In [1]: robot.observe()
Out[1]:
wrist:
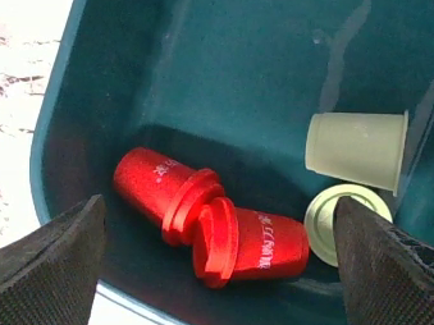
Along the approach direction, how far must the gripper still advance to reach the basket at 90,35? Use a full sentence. Along the gripper's pointing direction, the basket at 90,35 lies ahead of the fingertips by 7.5 centimeters.
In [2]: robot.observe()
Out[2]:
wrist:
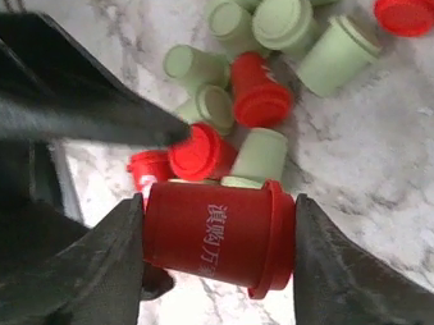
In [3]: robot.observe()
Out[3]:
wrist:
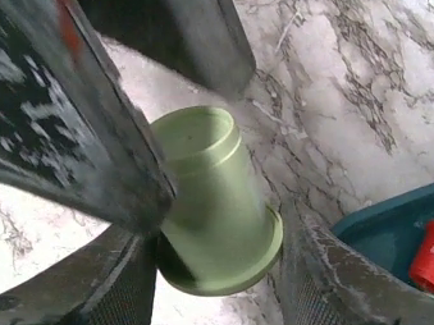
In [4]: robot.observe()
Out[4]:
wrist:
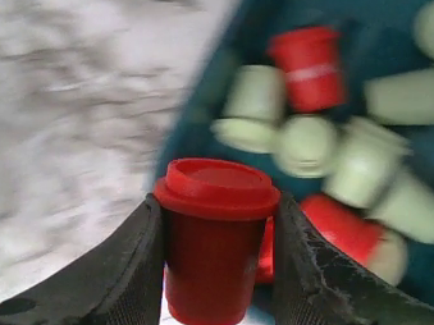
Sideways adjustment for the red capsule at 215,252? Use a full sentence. The arm's lateral step to align the jaws with the red capsule at 215,252 is 0.3 centimeters to the right.
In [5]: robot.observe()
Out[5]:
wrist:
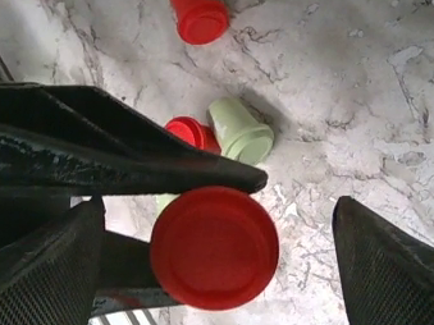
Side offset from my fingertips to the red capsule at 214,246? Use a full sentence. Centering the tool tip on the red capsule at 214,246 calls for a sideways translation of 0.2 centimeters to the right.
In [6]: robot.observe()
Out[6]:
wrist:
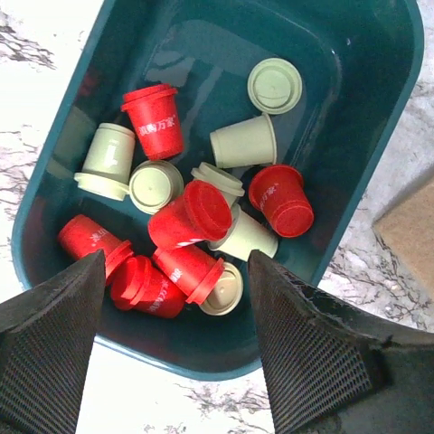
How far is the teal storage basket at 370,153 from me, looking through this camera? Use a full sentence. The photo places the teal storage basket at 370,153 at a depth of 19.1 centimeters.
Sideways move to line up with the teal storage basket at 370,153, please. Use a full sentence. The horizontal offset in the image from the tool tip to the teal storage basket at 370,153 is 10.8 centimeters to the right.
